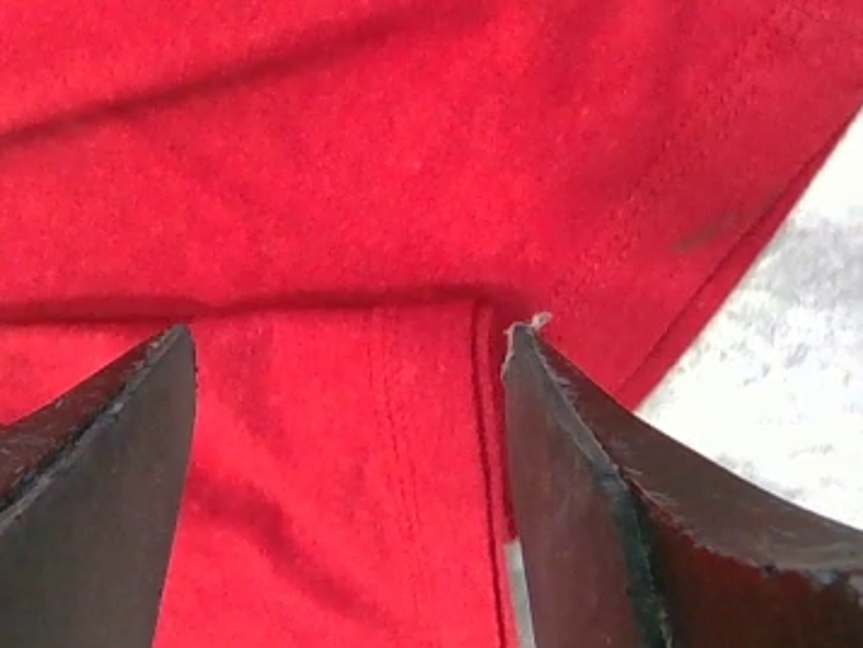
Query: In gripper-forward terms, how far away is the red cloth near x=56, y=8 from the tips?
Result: In the gripper's forward direction, the gap from the tips to the red cloth near x=56, y=8 measures 10.6 centimetres.
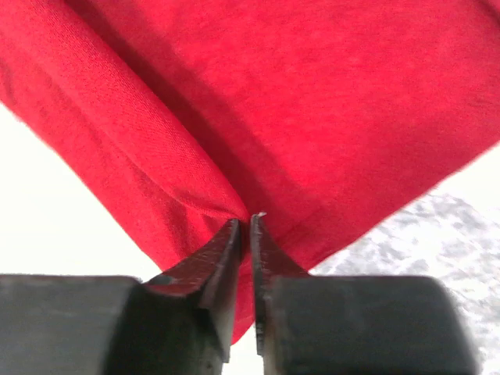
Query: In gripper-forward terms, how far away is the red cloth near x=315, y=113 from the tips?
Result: In the gripper's forward direction, the gap from the tips to the red cloth near x=315, y=113 measures 4.3 centimetres.
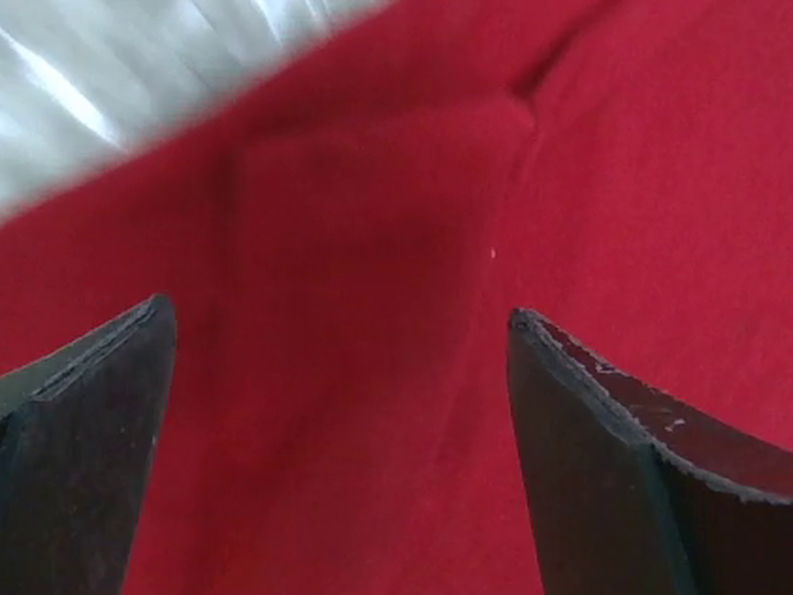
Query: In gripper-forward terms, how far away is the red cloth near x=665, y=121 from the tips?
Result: In the gripper's forward direction, the gap from the tips to the red cloth near x=665, y=121 measures 11.5 centimetres.
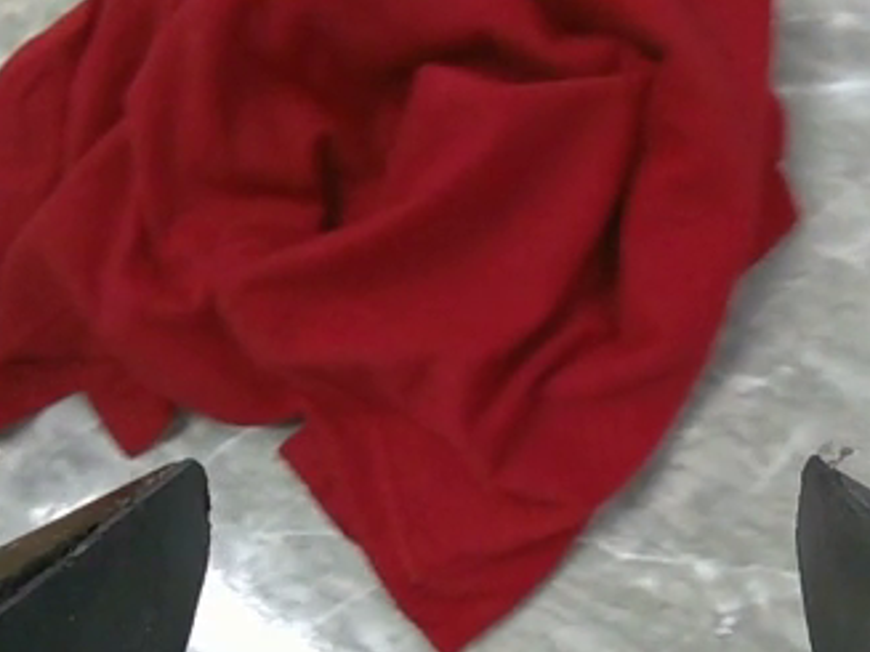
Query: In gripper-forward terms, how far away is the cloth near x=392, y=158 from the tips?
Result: In the gripper's forward direction, the gap from the tips to the cloth near x=392, y=158 measures 18.2 centimetres.
